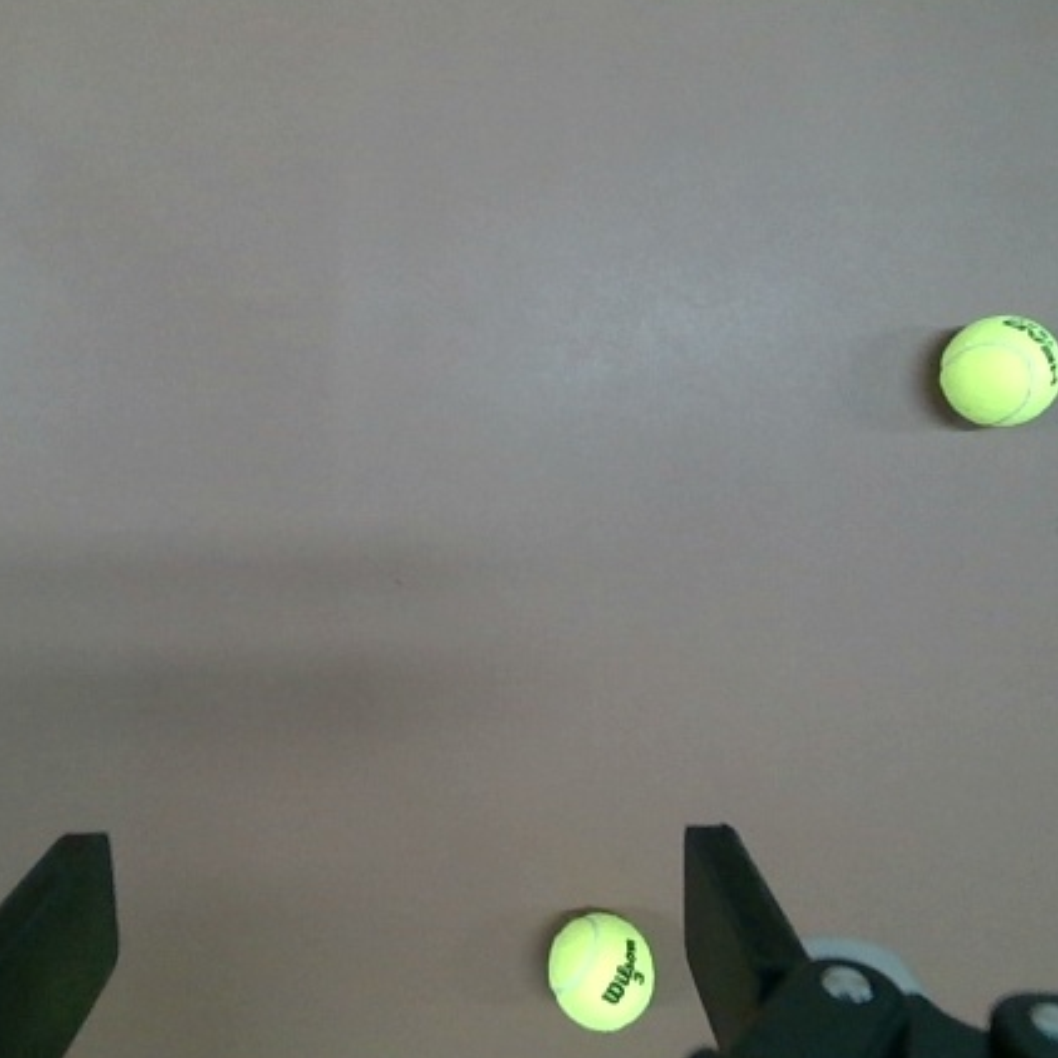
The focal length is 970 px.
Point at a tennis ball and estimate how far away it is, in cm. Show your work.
Location: (1001, 374)
Endpoints: (1002, 317), (1002, 424)
Apparent size = 424 - 317 = 107 px
Real size: about 6.4 cm
Depth = focal length * real size / apparent size = 970 * 6.4 / 107 = 58.0 cm
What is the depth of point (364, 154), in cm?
61.9
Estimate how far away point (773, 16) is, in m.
0.603
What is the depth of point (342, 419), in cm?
63.5
